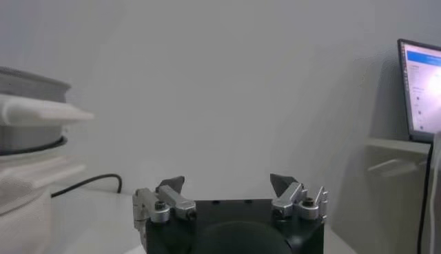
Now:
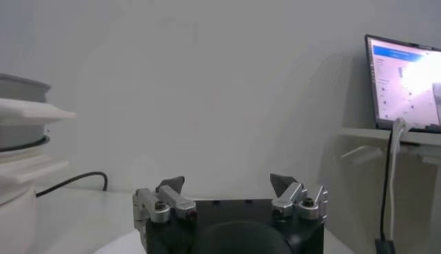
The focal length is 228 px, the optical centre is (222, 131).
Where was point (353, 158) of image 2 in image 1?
[381, 171]
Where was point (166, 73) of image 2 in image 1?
[186, 76]
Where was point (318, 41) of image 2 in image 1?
[345, 45]
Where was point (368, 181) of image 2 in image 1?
[396, 197]
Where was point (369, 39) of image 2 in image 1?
[403, 44]
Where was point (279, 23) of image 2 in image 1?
[304, 26]
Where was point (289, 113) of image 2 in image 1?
[312, 121]
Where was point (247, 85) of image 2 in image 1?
[268, 90]
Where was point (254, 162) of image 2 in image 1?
[274, 171]
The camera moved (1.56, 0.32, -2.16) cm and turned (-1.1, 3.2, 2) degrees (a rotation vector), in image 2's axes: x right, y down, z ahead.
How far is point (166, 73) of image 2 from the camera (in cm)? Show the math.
In image 1: (186, 76)
Lens distortion: small
With the camera's turn undone = (186, 76) rotated by (1.1, -3.2, -2) degrees = (171, 72)
Parallax in x = 171 - 166 = 5 px, too small to triangulate
Estimated depth ≈ 54.8 cm
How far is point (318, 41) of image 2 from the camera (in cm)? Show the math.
In image 1: (345, 45)
Lens distortion: small
With the camera's turn undone = (345, 45) rotated by (1.1, -3.2, -2) degrees = (327, 38)
Parallax in x = 327 - 318 = 9 px, too small to triangulate
Estimated depth ≈ 60.6 cm
